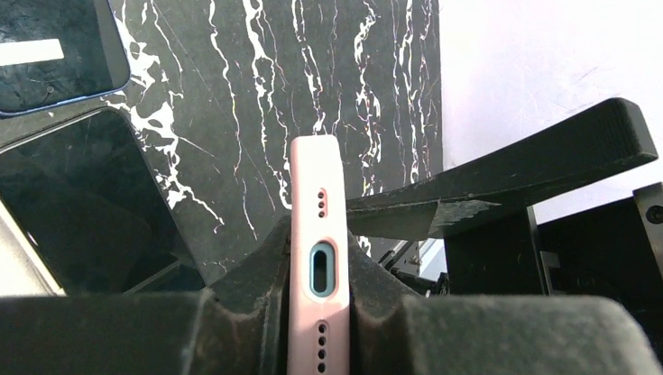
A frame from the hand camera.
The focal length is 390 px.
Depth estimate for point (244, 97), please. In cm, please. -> 28.7 centimetres
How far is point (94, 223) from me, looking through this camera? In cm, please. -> 20.5 centimetres
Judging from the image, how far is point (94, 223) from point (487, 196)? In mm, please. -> 195 millimetres
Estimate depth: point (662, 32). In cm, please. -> 48.3 centimetres
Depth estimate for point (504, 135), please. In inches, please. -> 24.9 inches
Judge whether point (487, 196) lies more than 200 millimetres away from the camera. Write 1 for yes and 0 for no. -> 0
